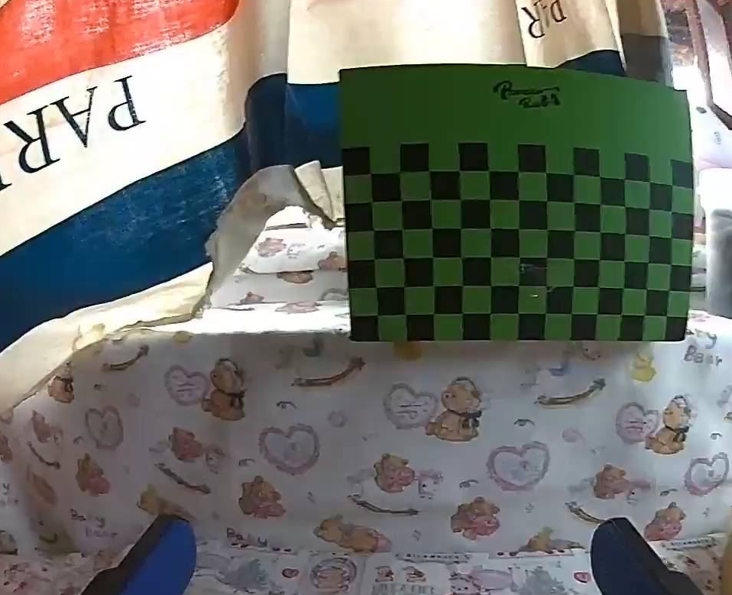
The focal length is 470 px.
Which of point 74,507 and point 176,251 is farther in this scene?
point 74,507

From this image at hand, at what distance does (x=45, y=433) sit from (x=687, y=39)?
129.0 centimetres

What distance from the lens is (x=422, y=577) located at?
228 mm

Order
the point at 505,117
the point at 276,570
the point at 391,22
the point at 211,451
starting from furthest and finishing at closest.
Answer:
the point at 391,22 > the point at 211,451 > the point at 276,570 > the point at 505,117

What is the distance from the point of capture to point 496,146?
0.199m

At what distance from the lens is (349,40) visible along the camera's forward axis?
0.304 meters

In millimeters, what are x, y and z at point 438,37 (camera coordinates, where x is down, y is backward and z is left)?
(-188, -297, -48)

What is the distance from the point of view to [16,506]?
11.99 inches

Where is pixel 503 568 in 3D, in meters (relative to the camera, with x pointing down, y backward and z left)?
(0.156, -0.231, -0.081)

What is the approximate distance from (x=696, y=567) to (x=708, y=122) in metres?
0.446

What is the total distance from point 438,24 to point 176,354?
281 mm

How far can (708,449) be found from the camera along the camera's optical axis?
8.80 inches

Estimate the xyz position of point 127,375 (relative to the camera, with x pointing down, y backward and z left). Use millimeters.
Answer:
(43, -265, 150)

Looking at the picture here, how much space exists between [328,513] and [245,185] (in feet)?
0.626

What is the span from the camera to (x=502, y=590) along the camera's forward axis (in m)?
0.212

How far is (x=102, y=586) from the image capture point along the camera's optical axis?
66 mm

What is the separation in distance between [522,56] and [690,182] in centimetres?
17.6

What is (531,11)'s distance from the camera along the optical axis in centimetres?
31.9

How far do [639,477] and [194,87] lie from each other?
1.179 ft

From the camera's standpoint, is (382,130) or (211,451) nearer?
(382,130)

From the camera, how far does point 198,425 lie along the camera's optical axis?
264 mm

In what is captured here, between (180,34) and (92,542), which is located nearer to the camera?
(180,34)

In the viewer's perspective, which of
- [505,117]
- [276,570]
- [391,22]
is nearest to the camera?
[505,117]
